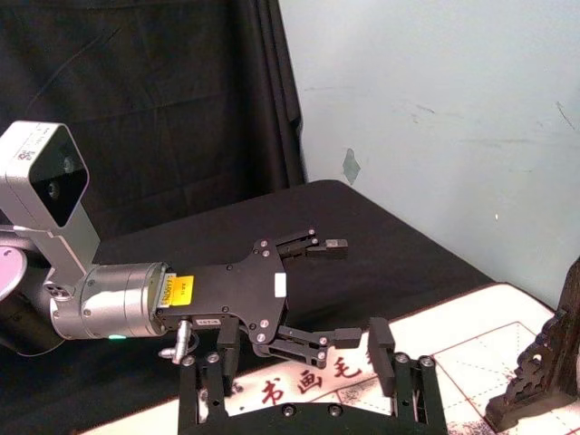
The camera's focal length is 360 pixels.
Operator: The surface at column 361, row 45 — depth, in cm? Use a full sentence.
Robot: The camera is separated from the surface at column 361, row 45 by 55cm.
Operator: What's the distance from my viewpoint to the surface at column 153, row 146, in cm? Use a full sentence.
Robot: Relative to the camera, the surface at column 153, row 146 sits at a depth of 80cm.
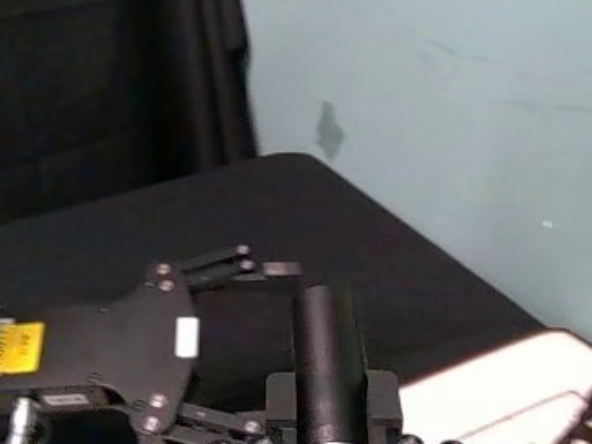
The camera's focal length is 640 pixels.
Operator: The surface at column 283, row 99 — depth, in cm? Use a full sentence.
Robot: The camera is separated from the surface at column 283, row 99 by 83cm.
Operator: What's the distance from my viewpoint to the surface at column 226, row 321, in cm? Use a full sentence.
Robot: Relative to the camera, the surface at column 226, row 321 sits at a depth of 52cm.
